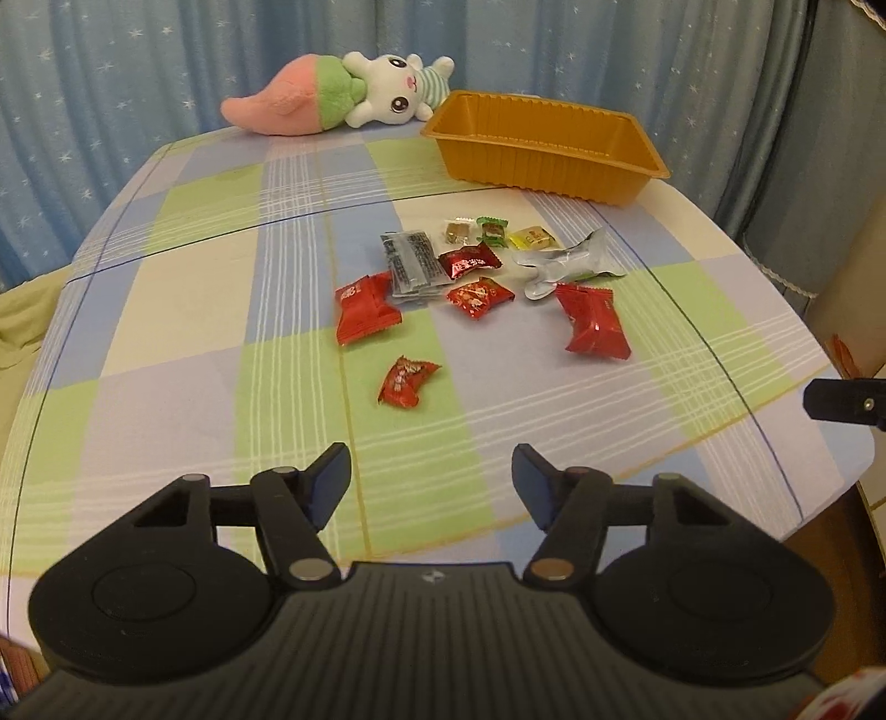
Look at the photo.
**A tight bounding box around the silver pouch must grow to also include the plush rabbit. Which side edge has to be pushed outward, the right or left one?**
Left.

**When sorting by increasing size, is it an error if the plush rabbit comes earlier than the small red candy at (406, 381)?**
Yes.

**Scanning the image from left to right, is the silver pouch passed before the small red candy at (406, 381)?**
No.

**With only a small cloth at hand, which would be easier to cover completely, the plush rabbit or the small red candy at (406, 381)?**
The small red candy.

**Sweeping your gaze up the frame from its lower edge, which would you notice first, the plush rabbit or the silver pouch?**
The silver pouch.

